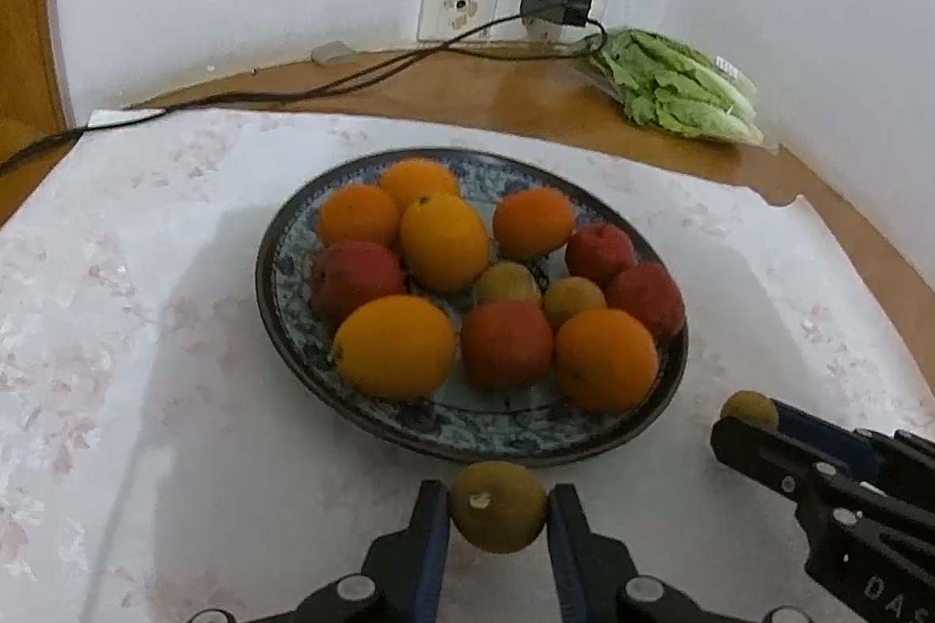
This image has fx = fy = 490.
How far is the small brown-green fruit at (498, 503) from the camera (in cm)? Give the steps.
Real span ≈ 2.3 cm
Endpoints: (498, 461), (498, 554)
Span in the image = 554 - 461 = 93 px
Distance = focal length * real span / span in the image = 490 * 2.3 / 93 = 12.1 cm
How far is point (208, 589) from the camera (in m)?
0.110
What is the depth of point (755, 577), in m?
0.151
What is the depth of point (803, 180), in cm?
46.3
